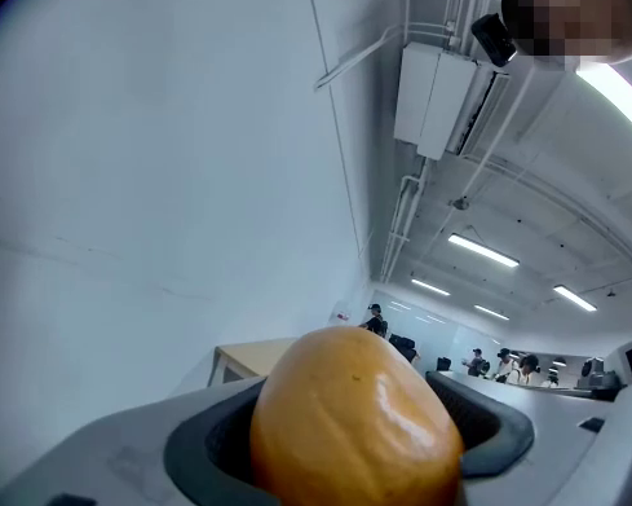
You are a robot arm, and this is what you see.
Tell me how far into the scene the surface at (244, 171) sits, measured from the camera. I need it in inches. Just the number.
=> 26.3
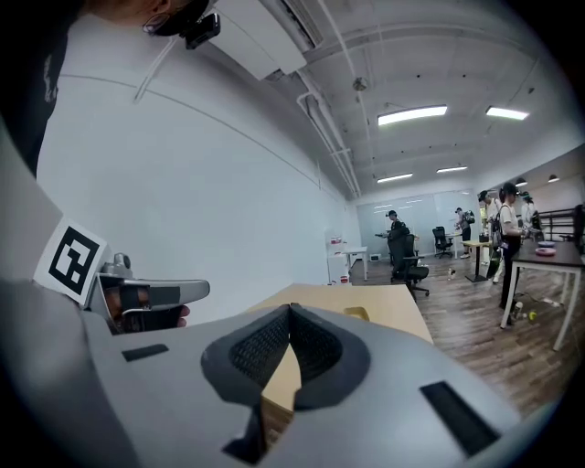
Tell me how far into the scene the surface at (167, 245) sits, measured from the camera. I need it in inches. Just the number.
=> 19.3
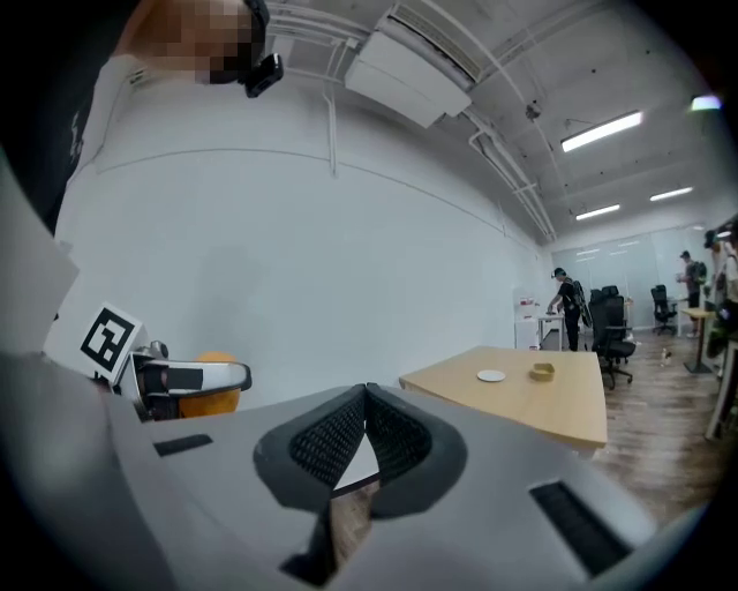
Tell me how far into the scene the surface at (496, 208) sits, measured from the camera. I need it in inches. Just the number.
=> 80.7
